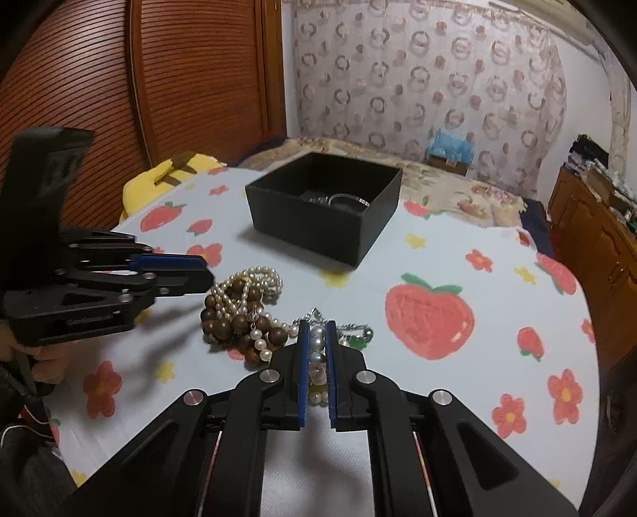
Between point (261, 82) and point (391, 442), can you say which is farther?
point (261, 82)

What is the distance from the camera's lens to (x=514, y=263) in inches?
8.63

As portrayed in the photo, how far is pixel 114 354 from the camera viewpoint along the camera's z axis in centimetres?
15.5

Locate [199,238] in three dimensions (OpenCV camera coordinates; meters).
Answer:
(-0.142, -0.037, 0.271)

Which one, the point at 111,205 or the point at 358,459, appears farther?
the point at 111,205

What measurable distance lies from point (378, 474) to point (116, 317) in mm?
128

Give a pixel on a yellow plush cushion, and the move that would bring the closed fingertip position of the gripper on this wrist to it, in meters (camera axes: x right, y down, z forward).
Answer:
(167, 179), offset (-0.457, -0.307, 0.481)

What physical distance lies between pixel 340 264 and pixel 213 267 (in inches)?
4.98

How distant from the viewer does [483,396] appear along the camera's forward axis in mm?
127

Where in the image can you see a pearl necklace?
[317,354]

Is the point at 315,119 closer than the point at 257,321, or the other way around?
the point at 257,321

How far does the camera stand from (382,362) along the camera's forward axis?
0.514 feet

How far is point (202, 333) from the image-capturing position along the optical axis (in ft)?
0.58

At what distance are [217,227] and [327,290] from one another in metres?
0.17

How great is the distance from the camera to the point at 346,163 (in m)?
0.29

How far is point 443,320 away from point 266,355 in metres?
0.14

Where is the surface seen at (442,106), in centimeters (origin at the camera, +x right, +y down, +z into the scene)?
(97.4, -126.5, 142.0)

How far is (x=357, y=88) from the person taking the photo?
1.63 metres

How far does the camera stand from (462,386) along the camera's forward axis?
135 mm
